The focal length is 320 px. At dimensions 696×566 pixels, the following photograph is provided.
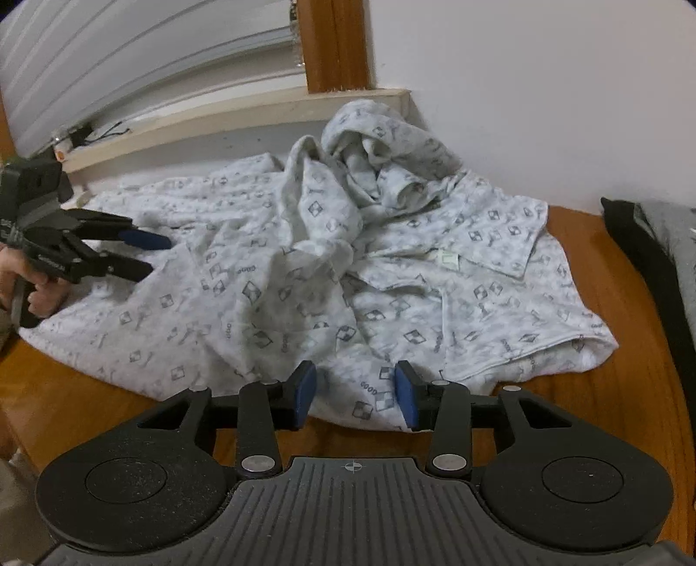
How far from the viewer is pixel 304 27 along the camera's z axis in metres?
0.265

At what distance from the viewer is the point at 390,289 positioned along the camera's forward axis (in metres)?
0.217

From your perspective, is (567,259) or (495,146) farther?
(495,146)

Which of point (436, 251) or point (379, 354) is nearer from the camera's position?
point (379, 354)

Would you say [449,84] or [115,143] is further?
[115,143]

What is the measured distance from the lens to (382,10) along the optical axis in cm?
23.8

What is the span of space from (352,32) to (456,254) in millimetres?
245

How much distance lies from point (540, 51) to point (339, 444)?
368mm

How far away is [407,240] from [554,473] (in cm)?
22.8

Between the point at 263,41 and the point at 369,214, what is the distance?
316 mm

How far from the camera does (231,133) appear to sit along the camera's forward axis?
39.1 cm

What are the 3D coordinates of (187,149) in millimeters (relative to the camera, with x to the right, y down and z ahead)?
(-255, -214, 426)

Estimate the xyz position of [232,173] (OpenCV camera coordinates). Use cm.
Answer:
(-15.7, -15.0, 38.8)

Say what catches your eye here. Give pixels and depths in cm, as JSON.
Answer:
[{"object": "wooden table", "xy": [631, 331], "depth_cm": 17.7}]

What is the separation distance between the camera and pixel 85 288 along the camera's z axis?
10.12 inches

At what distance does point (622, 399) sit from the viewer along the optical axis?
0.142 meters

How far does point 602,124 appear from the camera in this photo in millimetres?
238

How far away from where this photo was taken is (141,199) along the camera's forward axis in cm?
39.3
